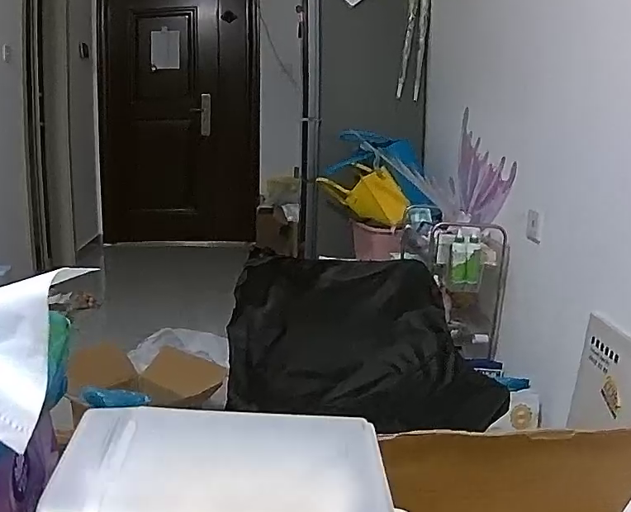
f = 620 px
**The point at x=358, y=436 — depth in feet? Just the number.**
0.5

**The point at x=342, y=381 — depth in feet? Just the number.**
4.4

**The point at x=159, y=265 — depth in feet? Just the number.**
12.7

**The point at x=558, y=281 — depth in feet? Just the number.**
5.1

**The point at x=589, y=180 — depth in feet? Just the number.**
4.6

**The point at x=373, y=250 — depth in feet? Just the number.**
8.4

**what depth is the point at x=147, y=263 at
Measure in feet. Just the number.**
12.9

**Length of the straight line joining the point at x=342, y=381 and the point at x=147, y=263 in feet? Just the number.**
9.3

